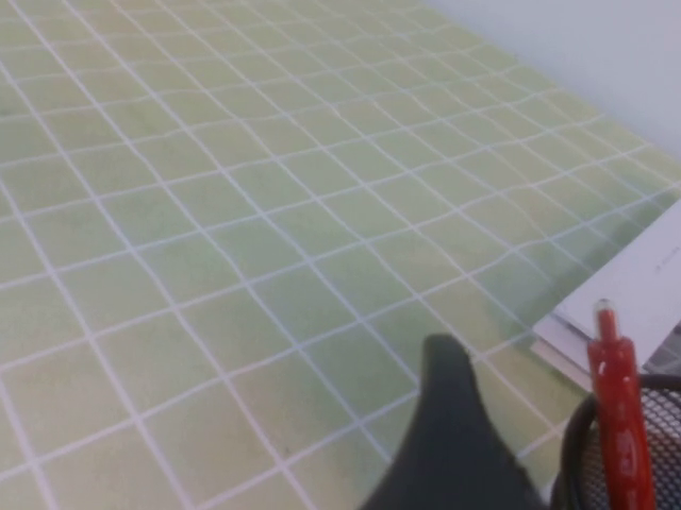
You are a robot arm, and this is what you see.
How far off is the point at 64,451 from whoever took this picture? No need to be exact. 24 cm, roughly.
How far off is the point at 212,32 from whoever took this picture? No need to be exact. 56 cm, roughly.
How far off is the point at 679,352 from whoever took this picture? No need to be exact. 31 cm, roughly.
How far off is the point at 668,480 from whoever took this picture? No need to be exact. 22 cm, roughly.
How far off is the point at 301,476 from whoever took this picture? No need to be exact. 26 cm, roughly.
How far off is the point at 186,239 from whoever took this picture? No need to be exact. 35 cm, roughly.
